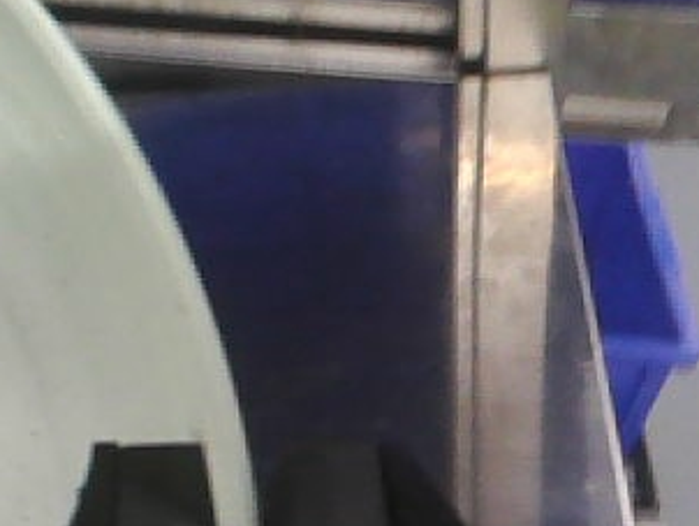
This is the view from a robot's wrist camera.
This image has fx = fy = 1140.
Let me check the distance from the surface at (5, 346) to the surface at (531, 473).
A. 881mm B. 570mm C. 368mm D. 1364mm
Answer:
C
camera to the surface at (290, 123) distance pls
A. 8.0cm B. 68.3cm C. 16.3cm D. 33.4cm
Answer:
B
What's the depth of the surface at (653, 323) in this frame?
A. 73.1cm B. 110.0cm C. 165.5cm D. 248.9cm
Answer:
B
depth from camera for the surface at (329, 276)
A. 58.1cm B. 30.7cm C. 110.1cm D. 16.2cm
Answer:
A
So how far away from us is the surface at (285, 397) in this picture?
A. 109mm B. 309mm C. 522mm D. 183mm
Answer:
C
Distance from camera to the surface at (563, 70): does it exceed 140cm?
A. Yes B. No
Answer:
B
